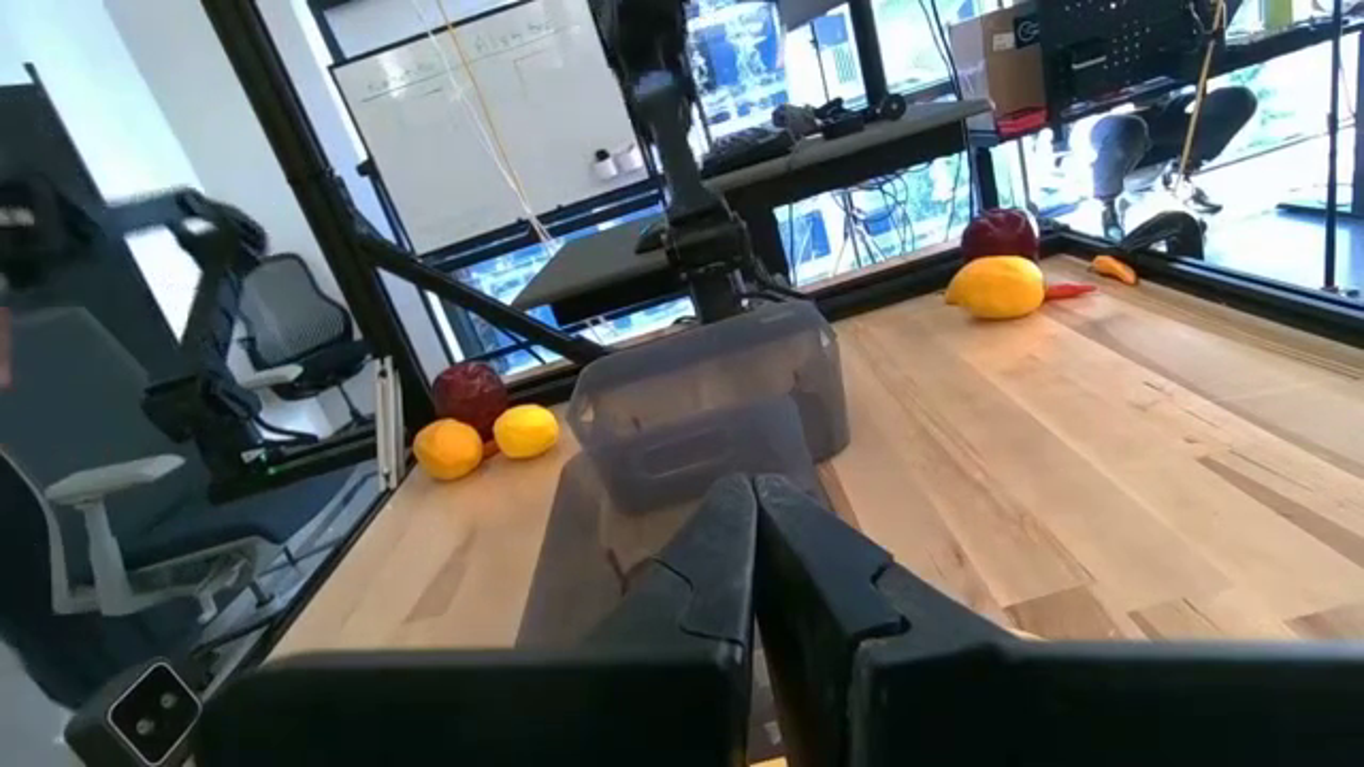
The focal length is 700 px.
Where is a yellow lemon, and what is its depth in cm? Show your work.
Position in the image: (527, 427)
Edge pixels: (493, 431), (557, 431)
Size in the image = 557 − 493 = 64 px
Physical size ≈ 6.0 cm
Depth = focal length × physical size ÷ size in the image = 700 × 6.0 ÷ 64 = 65.6 cm
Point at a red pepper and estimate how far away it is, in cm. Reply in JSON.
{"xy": [1062, 290], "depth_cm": 62.0}
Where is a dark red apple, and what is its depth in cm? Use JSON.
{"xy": [1002, 233], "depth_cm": 64.8}
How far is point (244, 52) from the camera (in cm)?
62.3
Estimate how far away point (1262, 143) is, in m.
2.94
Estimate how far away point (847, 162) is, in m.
1.02
